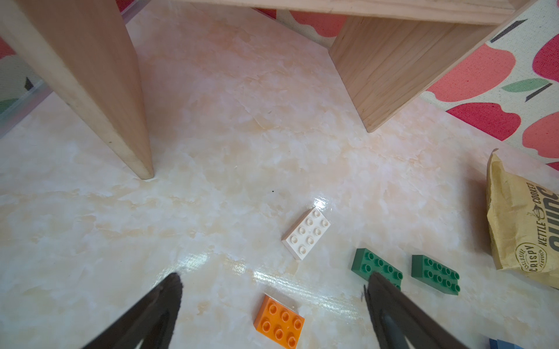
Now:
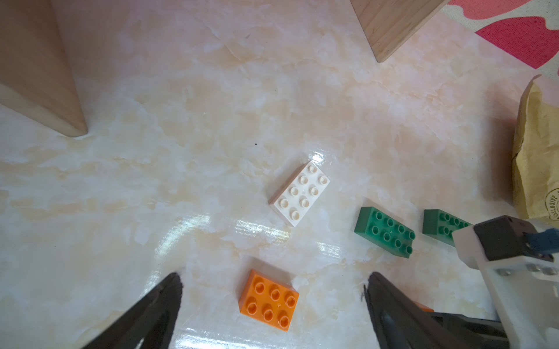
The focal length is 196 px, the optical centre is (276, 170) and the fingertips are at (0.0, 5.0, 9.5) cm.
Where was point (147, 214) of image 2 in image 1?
[189, 241]
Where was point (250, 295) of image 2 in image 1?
[264, 315]
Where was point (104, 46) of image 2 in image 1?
[171, 117]
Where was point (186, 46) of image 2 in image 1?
[226, 118]
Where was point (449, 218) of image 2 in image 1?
[432, 263]
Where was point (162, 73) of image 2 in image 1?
[208, 136]
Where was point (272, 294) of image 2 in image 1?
[282, 316]
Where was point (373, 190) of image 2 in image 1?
[367, 234]
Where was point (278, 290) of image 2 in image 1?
[287, 313]
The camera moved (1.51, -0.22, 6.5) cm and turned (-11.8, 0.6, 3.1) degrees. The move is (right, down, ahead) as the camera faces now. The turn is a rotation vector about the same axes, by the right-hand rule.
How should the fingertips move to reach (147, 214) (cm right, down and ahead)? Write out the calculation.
In image 1: (189, 241)
Lens distortion: small
Without the rotation = (189, 241) rotated by (11.8, -0.6, -3.1) degrees = (194, 203)
Parallax in x = 194 - 147 = 47 px
Pixels from centre = 194 - 276 = -82 px
Depth = (focal length * move right - pixels from centre * move ahead) / parallax = (196 * 1.51 - (-82) * 6.5) / 47 = (295.96 - (-533)) / 47 = 828.96 / 47 = 17.6 cm
Right of the camera: about -11.6 cm
Down from the camera: about 3.7 cm
Offset = (right, down, depth) - fingertips = (-11.6, 3.7, 17.6) - (0.0, 5.0, 9.5) = (-11.6, -1.3, 8.1) cm
Between the fingers? no
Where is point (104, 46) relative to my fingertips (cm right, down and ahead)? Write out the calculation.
In image 1: (171, 117)
Lens distortion: small
Without the rotation = (171, 117) rotated by (11.8, -0.6, -3.1) degrees = (156, 77)
Parallax in x = 156 - 104 = 52 px
Pixels from centre = 156 - 276 = -120 px
Depth = (focal length * move right - pixels from centre * move ahead) / parallax = (196 * 1.51 - (-120) * 6.5) / 52 = (295.96 - (-780)) / 52 = 1075.96 / 52 = 20.7 cm
Right of the camera: about -18.2 cm
Down from the camera: about -12.4 cm
Offset = (right, down, depth) - fingertips = (-18.2, -12.4, 20.7) - (0.0, 5.0, 9.5) = (-18.2, -17.4, 11.2) cm
Between the fingers? no
